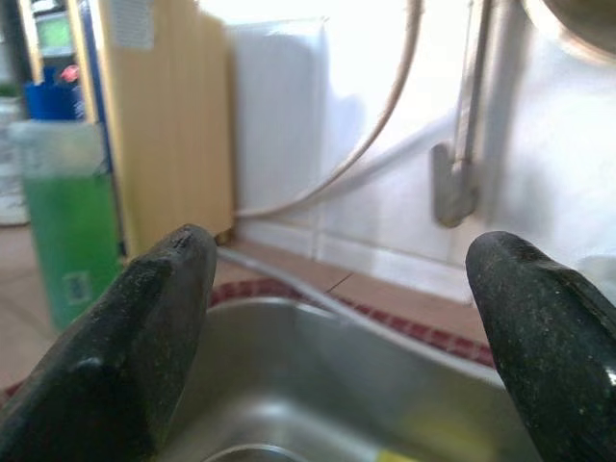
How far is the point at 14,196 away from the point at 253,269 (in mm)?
375

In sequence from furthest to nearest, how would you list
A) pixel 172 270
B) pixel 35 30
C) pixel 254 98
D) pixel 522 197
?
pixel 254 98 > pixel 35 30 > pixel 522 197 > pixel 172 270

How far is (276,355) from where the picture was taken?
412mm

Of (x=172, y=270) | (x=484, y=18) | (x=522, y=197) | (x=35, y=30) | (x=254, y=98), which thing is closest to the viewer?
(x=172, y=270)

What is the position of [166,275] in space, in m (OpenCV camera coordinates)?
(-0.026, 0.009, 0.071)

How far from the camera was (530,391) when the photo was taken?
2.89 inches

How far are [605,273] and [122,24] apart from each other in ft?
1.417

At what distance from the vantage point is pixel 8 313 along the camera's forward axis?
34.6 centimetres

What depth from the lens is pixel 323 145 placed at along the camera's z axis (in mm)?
436

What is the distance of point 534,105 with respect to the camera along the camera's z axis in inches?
12.56

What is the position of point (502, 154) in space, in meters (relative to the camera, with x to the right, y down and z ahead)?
(0.172, -0.063, 0.340)

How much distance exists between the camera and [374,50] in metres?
0.383

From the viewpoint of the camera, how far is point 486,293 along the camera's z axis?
3.61 inches

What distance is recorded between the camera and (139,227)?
1.233 ft

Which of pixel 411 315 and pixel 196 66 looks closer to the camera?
pixel 411 315

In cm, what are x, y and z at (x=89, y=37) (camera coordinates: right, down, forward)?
(-18.5, -16.0, 32.8)

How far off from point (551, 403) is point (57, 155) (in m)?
0.318

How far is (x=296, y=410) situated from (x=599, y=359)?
40.2cm

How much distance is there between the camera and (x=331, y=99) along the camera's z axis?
419 mm

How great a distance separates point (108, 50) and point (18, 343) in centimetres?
25.0

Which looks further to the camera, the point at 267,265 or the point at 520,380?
the point at 267,265

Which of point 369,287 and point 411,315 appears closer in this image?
point 411,315

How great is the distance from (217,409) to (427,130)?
1.165 ft
